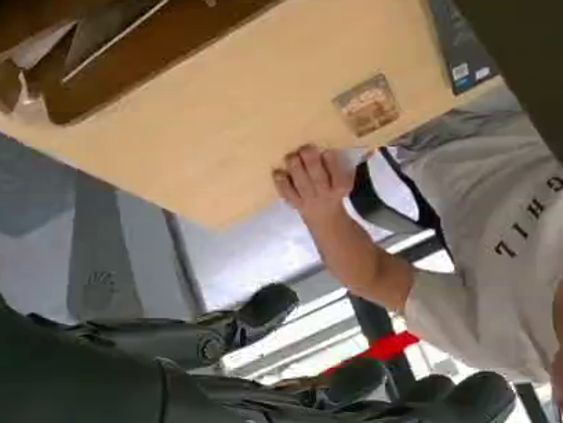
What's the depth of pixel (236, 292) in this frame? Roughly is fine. I'd estimate 3.5 meters.
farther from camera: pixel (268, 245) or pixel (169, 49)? Pixel (268, 245) sits farther back.
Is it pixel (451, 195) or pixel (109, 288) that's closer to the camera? Pixel (451, 195).
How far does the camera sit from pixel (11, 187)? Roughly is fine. 1.9 meters from the camera.
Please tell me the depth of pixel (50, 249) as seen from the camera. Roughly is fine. 2.3 meters from the camera.
